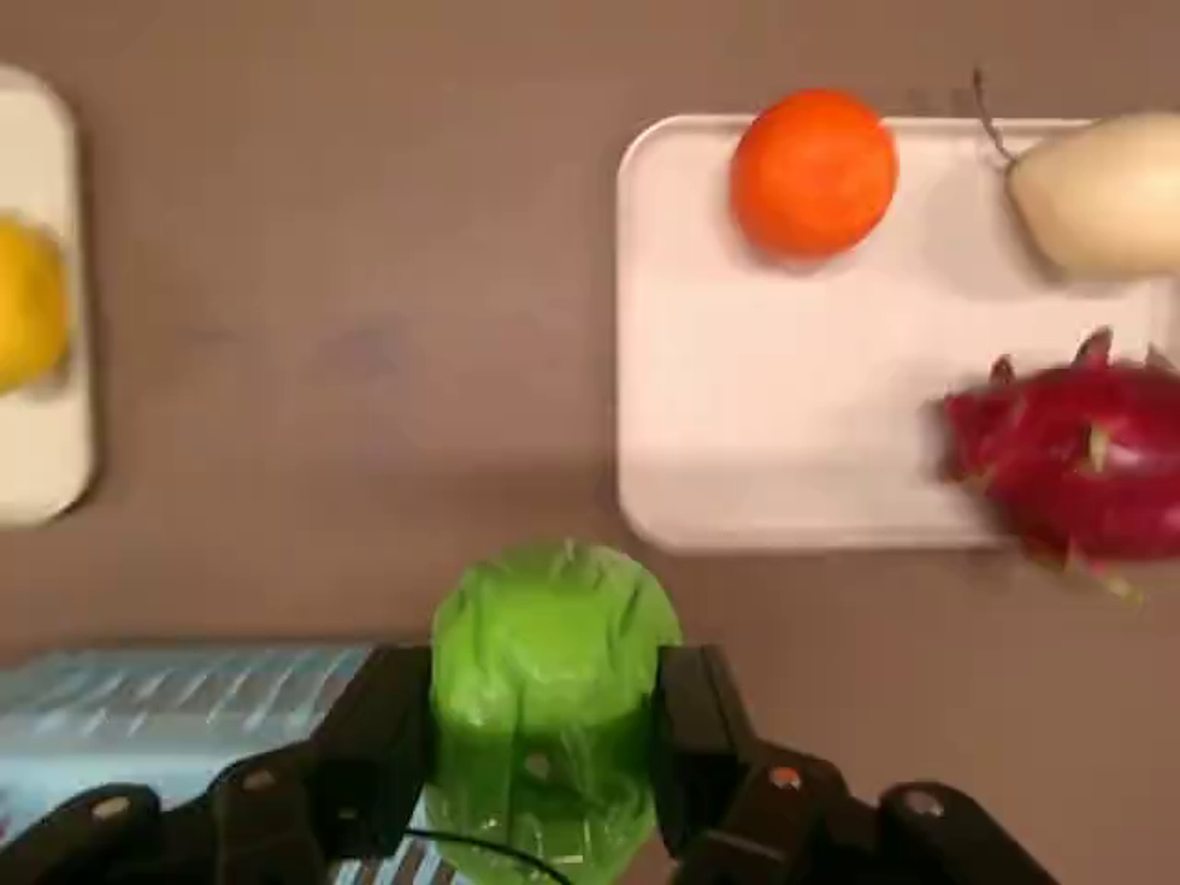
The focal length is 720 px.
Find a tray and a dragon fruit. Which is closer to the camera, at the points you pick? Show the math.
Tray: at (812, 434), depth ≈ 38.2 cm
Dragon fruit: at (1075, 461), depth ≈ 30.6 cm
Comparison: 30.6 < 38.2
Closer to the camera: dragon fruit
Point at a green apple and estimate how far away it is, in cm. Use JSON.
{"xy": [550, 686], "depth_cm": 12.1}
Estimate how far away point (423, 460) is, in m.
0.376
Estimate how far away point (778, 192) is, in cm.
30.9
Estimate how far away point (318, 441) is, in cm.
37.3
